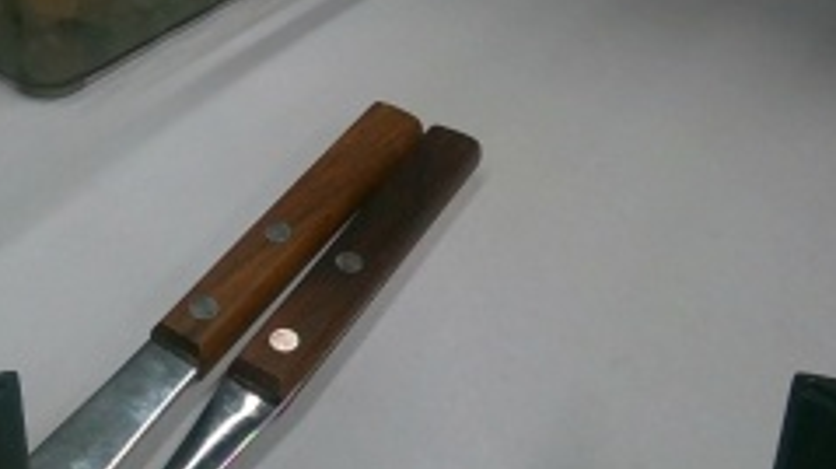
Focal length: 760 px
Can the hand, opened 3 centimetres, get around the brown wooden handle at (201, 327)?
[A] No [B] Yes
[B]
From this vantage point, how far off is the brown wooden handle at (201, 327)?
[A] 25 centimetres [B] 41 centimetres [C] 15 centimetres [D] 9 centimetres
[C]
